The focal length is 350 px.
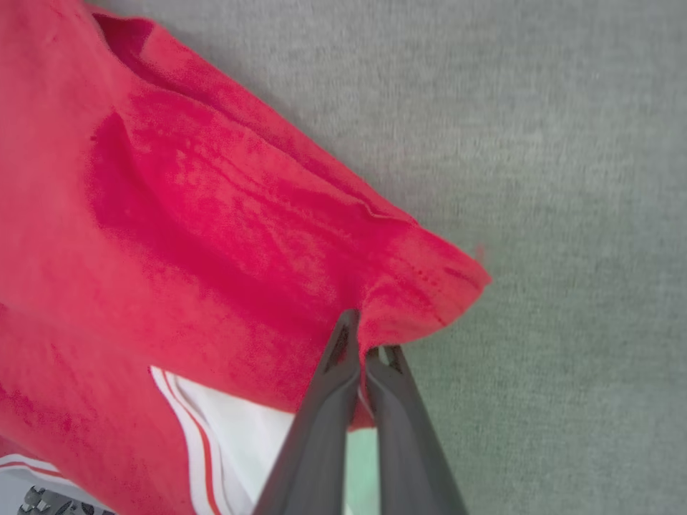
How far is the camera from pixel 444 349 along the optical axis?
0.125m

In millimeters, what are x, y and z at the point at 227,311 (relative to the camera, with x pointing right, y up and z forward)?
(-41, -19, 129)

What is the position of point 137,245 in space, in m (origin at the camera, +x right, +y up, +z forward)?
(-0.077, 0.004, 0.134)

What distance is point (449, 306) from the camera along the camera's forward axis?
119 millimetres

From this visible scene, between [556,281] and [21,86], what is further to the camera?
[21,86]

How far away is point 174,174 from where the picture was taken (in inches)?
5.12

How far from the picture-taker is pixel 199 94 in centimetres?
12.5

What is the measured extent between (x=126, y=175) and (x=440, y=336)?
131 mm

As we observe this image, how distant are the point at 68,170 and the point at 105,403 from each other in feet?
0.327

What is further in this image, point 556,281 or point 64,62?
point 64,62

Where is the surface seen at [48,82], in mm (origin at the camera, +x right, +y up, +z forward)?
(-116, 69, 139)

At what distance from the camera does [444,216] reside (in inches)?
4.69

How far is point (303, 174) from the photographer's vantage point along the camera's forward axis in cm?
11.7

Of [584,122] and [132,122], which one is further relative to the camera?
[132,122]

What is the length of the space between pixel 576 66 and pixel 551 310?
7.8cm

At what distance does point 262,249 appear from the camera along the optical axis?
0.409ft

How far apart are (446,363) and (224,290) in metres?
0.084

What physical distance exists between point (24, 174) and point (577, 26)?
0.212m

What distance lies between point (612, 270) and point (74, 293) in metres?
0.194

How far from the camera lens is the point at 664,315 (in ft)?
0.353

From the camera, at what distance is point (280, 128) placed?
0.122 m
